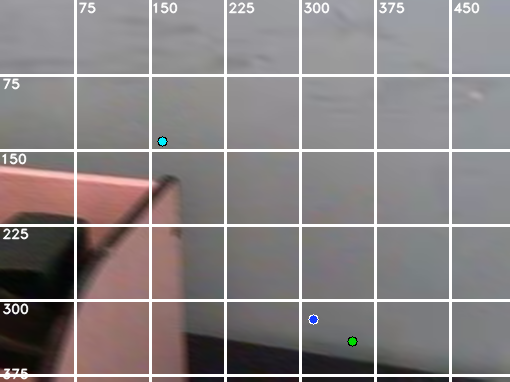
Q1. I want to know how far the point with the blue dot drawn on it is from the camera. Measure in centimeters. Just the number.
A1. 38.8

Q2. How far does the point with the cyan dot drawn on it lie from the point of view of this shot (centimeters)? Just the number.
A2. 36.6

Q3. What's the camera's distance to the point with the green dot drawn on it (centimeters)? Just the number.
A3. 38.8

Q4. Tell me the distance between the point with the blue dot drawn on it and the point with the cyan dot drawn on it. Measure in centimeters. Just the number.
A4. 13.8

